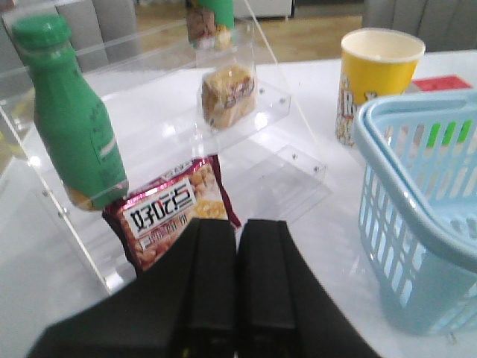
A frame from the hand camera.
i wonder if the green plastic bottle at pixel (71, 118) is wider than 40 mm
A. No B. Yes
B.
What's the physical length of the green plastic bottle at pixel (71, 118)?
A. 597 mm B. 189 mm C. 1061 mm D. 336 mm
B.
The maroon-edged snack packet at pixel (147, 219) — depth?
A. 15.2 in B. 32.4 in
A.
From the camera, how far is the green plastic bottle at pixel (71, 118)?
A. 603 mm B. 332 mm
B.
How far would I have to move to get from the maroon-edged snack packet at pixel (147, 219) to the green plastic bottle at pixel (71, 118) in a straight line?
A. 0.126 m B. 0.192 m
A.
